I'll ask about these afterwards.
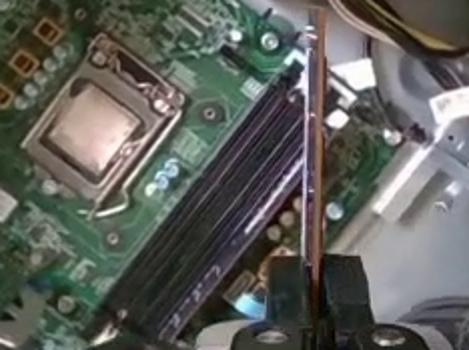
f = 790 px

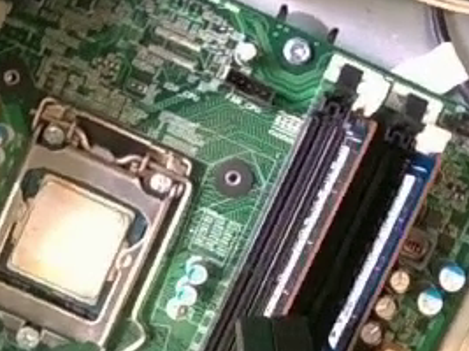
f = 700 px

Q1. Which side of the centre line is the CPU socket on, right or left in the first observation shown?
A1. Left

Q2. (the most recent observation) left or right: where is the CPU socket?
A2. Left

